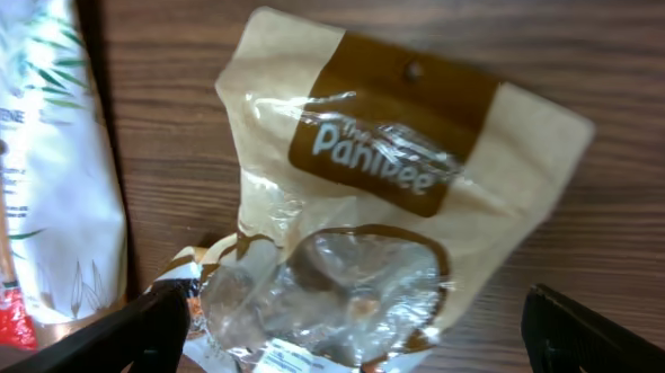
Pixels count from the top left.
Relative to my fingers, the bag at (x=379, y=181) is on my right.
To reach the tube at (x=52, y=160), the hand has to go left.
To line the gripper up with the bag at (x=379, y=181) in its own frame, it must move 5 millimetres up.
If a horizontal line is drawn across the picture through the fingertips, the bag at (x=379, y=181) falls above it.
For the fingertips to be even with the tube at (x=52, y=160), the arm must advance 101 millimetres.
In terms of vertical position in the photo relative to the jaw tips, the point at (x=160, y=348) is further down.
